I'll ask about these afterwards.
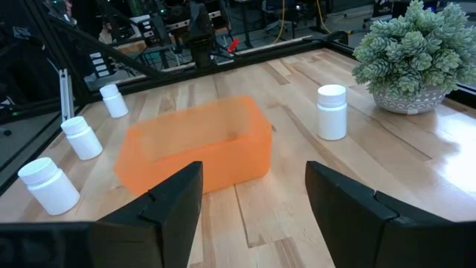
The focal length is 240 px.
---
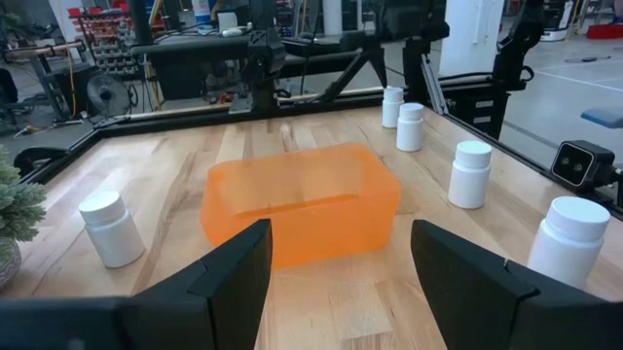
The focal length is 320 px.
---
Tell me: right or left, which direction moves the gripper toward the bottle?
right
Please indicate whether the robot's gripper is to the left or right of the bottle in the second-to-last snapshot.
right
